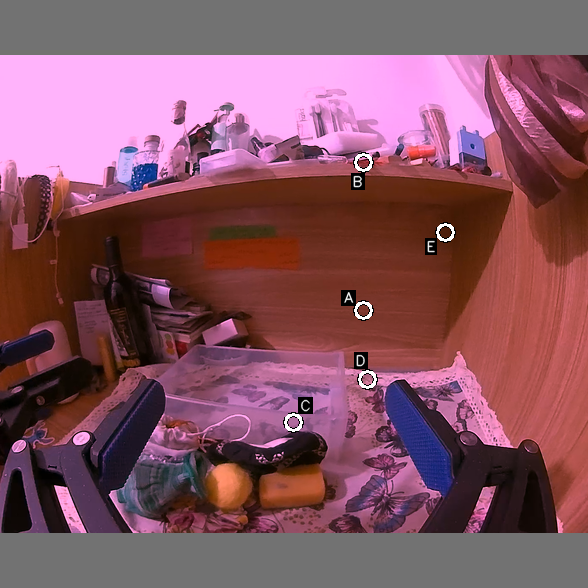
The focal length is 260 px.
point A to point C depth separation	23.8 cm.
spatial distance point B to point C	29.3 cm.
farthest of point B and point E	Point E.
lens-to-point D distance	41.9 cm.
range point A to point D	13.3 cm.
